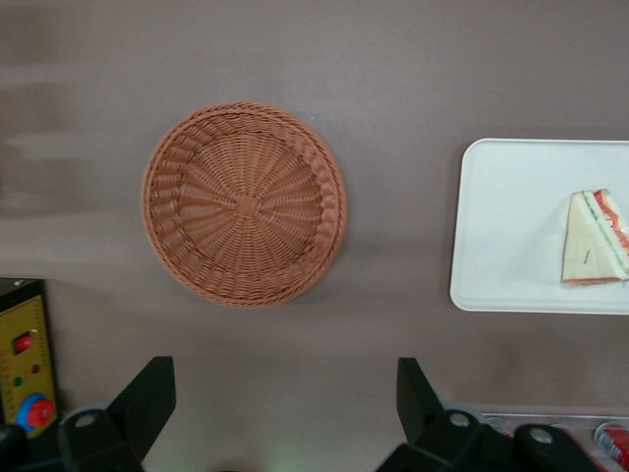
Pixel (559, 147) sits 55.4 centimetres from the camera.
Between the sandwich at (596, 240) and pixel (159, 369), the nearer to the camera turns out to be pixel (159, 369).
Measured from the camera, the tray at (502, 246) is 58.7 centimetres away.
Measured from the camera, pixel (489, 329) is 61.9 centimetres away.
In camera coordinates, the whole basket at (246, 204) has a depth of 57.9 centimetres.
From the lens, pixel (128, 368) is about 66.0 centimetres away.
